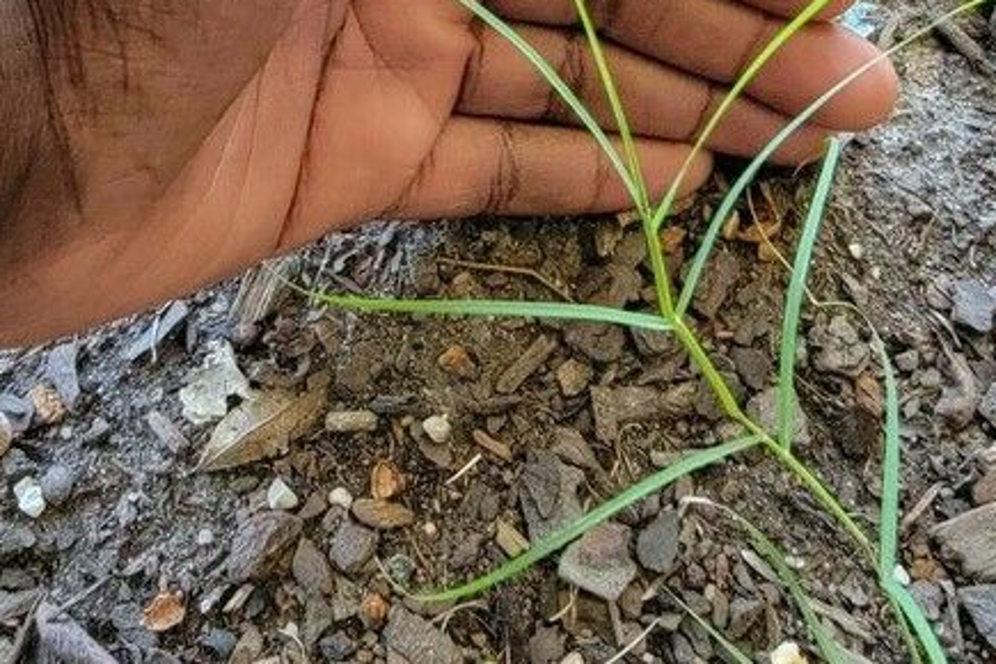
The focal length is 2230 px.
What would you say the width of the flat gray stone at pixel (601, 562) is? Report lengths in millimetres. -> roughly 15 mm
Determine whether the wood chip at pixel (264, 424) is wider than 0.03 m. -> no
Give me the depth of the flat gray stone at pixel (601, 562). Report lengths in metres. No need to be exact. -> It's roughly 0.44 m from the lens.
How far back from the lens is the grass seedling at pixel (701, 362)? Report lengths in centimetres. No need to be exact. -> Somewhere near 41 cm.
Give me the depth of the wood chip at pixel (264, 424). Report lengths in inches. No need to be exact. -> About 18 in from the camera.
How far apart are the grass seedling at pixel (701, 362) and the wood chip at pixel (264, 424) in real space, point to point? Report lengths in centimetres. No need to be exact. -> Looks like 10 cm.
